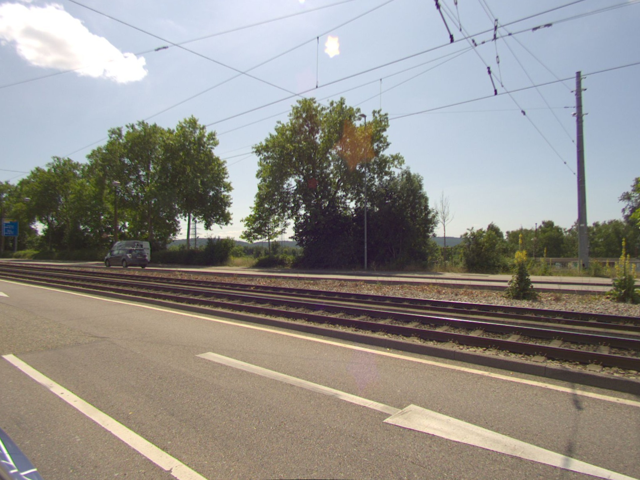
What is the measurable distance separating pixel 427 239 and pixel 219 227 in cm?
2470

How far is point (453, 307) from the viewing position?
37.3 ft

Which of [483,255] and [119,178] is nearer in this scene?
[483,255]

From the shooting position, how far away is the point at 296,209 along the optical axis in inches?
1317

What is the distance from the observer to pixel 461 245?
28773 mm

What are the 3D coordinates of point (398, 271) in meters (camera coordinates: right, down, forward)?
(5.78, 2.29, 29.70)

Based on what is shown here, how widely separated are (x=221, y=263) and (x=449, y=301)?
1300 inches

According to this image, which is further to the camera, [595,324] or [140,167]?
[140,167]

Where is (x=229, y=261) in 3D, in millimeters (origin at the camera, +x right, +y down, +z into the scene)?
(-9971, 2335, 43671)

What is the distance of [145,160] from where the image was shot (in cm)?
4690

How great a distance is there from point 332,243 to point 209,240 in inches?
680

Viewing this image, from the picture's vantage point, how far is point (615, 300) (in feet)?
38.2

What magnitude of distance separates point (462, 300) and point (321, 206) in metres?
22.7

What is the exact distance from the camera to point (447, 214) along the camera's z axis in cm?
2883

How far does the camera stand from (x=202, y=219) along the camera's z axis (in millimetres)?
49358

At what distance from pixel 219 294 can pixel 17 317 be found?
6308 millimetres

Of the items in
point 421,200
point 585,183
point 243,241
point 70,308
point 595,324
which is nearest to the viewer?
point 595,324

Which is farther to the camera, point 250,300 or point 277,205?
point 277,205

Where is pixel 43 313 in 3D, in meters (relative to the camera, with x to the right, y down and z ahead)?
(-6.46, 1.68, 9.20)

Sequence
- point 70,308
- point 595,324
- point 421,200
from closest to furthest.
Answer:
point 595,324 → point 70,308 → point 421,200

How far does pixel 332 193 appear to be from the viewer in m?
38.8

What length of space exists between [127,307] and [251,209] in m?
28.0

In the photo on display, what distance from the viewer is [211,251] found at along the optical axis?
42560 millimetres
